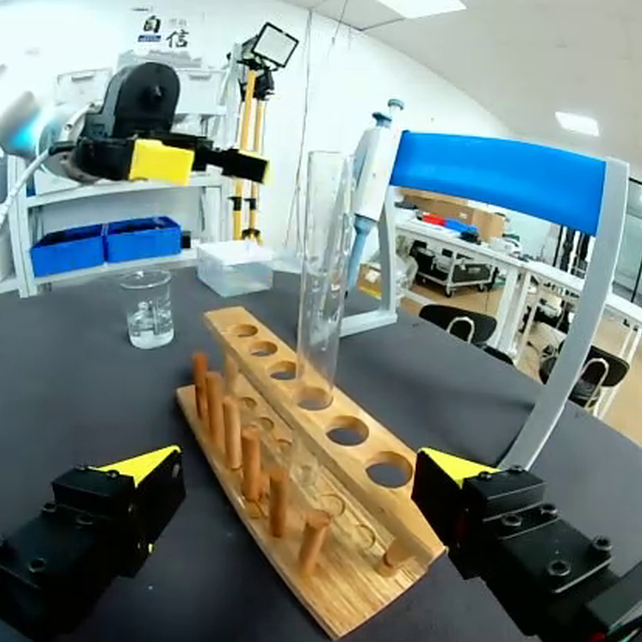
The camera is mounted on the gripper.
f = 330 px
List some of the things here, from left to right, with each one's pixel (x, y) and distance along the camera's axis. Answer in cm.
blue plastic bin: [81, 247]; 134.1 cm
glass beaker: [148, 292]; 33.5 cm
blue plastic bin: [149, 238]; 152.2 cm
white metal shelf: [185, 258]; 170.2 cm
clear plastic box: [239, 267]; 52.3 cm
wooden test tube rack: [324, 495]; 19.6 cm
black chair: [473, 327]; 107.0 cm

